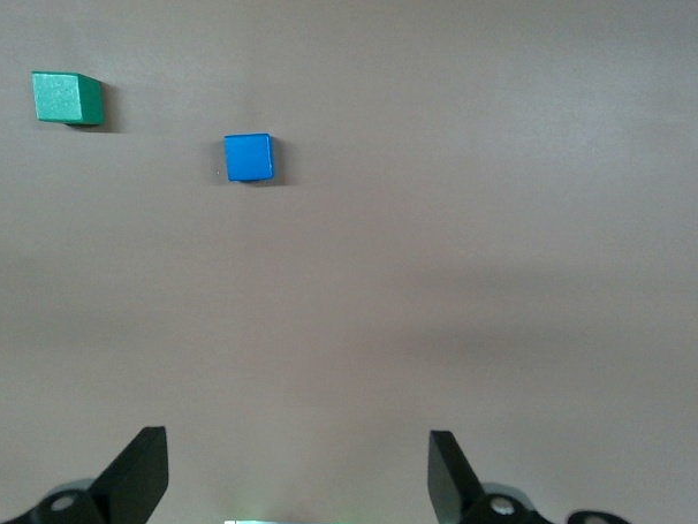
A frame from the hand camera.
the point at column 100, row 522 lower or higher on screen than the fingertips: lower
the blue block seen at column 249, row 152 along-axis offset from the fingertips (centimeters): 34.9
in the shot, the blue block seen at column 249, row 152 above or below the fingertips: above
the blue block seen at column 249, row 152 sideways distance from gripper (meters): left: 0.077
